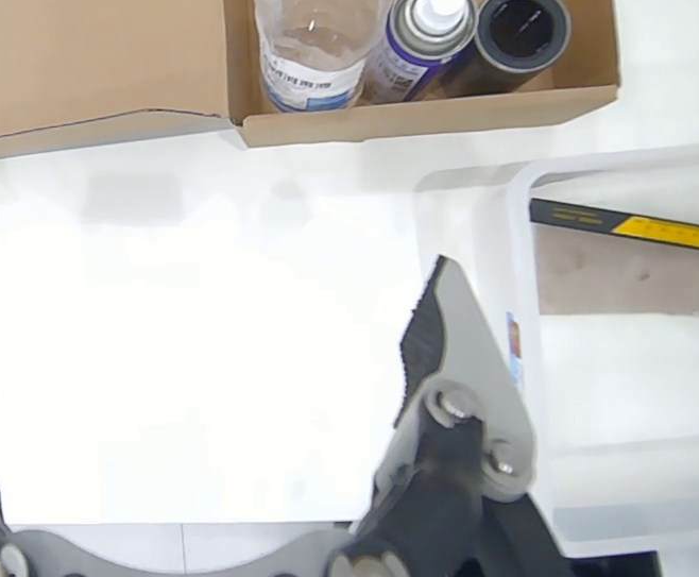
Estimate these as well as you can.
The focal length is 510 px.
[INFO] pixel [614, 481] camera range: 40.0 centimeters.
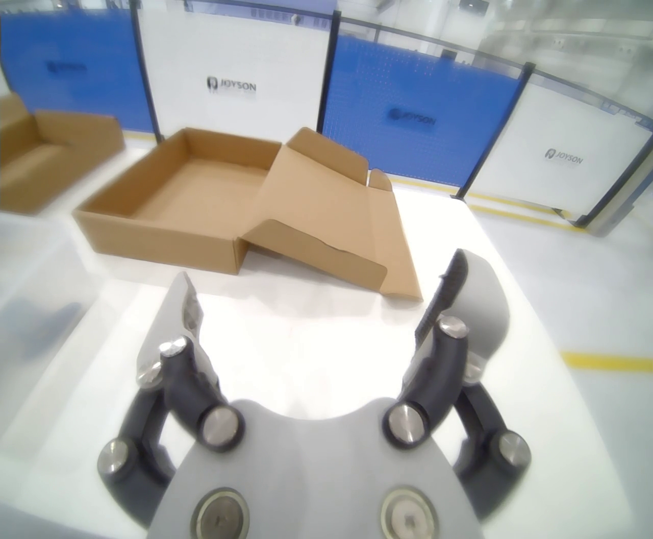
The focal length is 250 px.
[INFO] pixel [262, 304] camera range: 31.2 centimeters.
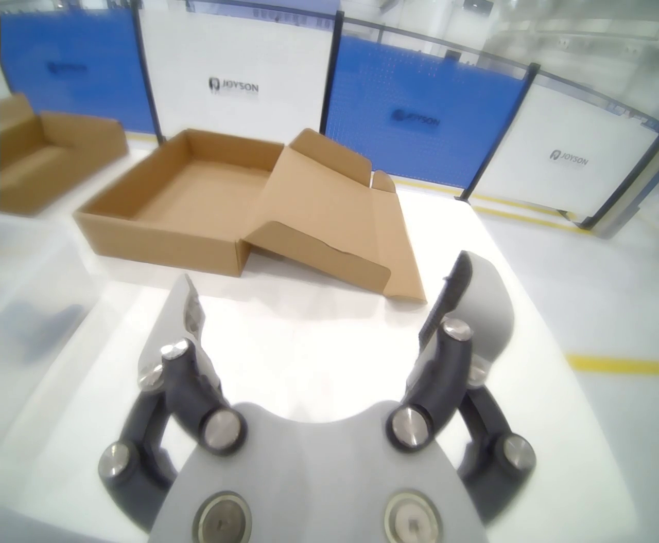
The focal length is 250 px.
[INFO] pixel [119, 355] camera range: 24.7 centimeters.
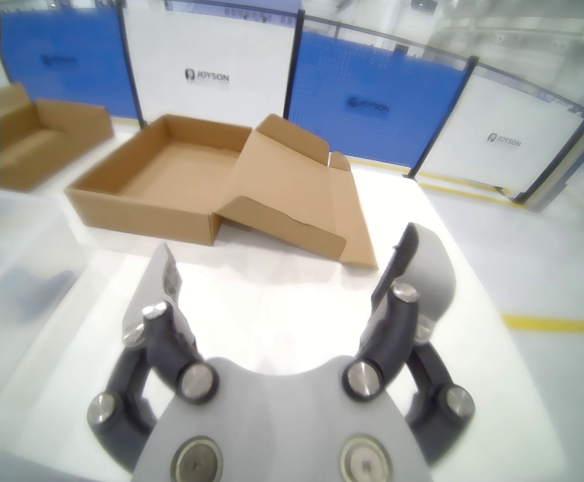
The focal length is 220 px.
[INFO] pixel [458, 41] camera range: 170.1 centimeters.
